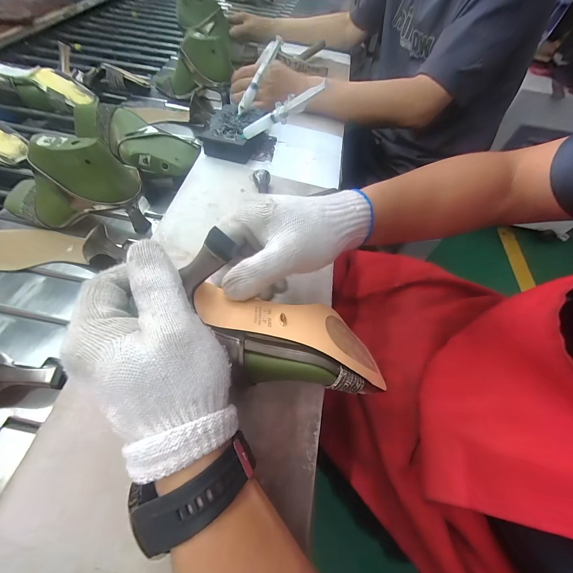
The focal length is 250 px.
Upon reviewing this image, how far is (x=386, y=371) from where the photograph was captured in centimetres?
34.7

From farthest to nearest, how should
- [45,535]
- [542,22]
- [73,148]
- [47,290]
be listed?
1. [542,22]
2. [47,290]
3. [73,148]
4. [45,535]

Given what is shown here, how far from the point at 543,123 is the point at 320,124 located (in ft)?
3.918

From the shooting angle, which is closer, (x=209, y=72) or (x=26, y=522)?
(x=26, y=522)

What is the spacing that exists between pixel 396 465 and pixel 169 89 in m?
0.891

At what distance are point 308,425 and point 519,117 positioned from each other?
147.4 centimetres

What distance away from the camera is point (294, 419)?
243 mm

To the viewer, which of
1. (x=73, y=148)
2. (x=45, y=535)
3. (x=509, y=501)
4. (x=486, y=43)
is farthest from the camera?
(x=486, y=43)

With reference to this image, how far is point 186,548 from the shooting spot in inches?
4.84

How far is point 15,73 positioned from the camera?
21.49 inches

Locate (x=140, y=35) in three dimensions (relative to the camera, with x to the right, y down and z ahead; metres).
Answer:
(-0.536, -0.925, 0.919)

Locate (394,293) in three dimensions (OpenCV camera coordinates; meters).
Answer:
(0.200, 0.014, 0.462)

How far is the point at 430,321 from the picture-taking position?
37.9 cm

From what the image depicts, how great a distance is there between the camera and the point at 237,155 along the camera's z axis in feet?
1.401

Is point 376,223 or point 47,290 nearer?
point 376,223

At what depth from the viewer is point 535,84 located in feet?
3.170

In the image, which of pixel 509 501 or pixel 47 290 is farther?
pixel 47 290

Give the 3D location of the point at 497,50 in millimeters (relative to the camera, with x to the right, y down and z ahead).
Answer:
(390, -434, 461)

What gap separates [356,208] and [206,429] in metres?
0.204

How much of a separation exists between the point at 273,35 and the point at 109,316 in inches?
42.51

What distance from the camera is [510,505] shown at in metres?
0.160

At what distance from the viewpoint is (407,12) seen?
0.604 meters
